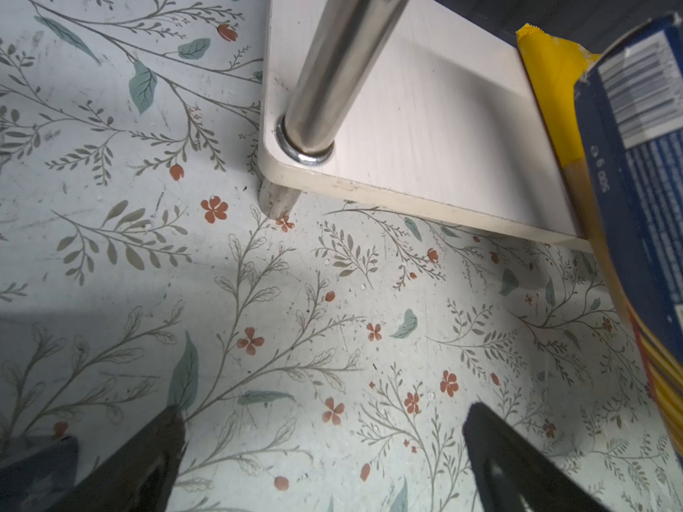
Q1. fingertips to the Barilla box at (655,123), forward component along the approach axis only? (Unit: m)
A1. 0.085

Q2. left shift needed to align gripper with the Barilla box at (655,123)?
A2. nope

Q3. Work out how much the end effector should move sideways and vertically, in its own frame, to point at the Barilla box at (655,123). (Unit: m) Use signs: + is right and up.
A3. 0.157, 0.079

